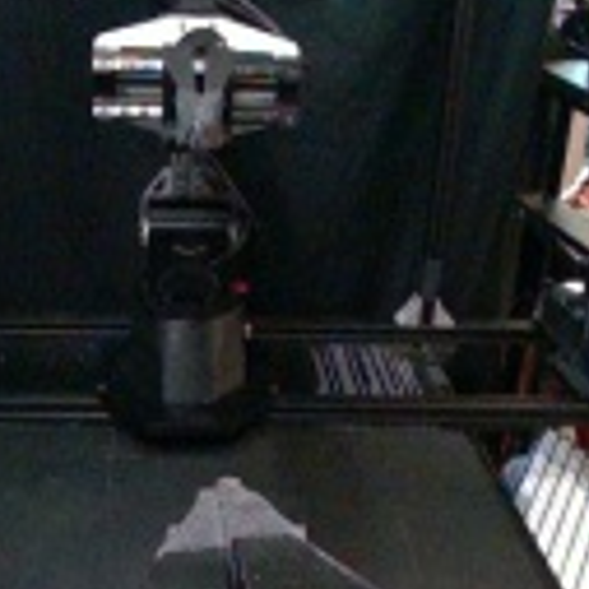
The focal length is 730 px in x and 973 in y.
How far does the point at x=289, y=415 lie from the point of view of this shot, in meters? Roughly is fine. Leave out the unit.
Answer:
0.79
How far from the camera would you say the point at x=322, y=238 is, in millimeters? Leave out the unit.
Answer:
951
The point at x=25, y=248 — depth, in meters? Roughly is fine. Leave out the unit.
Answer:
0.93
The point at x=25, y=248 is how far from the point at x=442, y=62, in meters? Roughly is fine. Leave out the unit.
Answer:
0.55
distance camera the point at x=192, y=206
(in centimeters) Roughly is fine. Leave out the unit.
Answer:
72
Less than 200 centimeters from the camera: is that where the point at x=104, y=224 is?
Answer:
Yes
